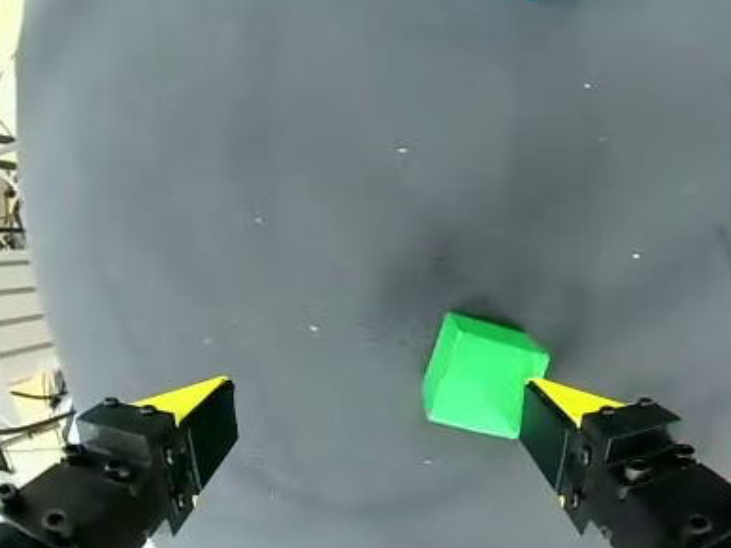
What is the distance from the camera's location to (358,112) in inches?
5.45

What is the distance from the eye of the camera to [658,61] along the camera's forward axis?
11.1cm

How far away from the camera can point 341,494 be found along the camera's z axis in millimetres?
151

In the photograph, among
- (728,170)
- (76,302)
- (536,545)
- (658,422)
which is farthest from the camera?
(76,302)

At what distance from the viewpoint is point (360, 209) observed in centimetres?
14.1

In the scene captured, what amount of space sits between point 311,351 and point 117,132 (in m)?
0.145

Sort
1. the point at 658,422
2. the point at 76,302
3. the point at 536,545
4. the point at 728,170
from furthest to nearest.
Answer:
1. the point at 76,302
2. the point at 536,545
3. the point at 728,170
4. the point at 658,422

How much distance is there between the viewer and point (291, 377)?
151mm

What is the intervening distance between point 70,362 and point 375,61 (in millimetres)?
227

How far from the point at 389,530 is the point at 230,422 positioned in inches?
3.76

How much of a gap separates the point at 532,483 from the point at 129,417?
0.469ft

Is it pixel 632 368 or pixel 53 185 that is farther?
pixel 53 185

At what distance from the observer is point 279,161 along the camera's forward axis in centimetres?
14.6

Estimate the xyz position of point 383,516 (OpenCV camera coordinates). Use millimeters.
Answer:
(6, 105, 148)

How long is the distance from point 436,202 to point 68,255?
0.195m

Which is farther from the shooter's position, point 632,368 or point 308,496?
point 308,496

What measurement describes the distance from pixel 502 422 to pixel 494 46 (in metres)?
0.131

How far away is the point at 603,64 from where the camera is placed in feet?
0.386

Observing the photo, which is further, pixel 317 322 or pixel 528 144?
pixel 317 322

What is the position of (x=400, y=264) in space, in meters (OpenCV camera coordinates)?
(0.012, -0.003, 0.139)

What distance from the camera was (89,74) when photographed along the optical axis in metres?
0.168

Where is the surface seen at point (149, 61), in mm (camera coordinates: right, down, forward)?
(-111, -104, 158)

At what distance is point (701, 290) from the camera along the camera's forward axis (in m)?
0.115
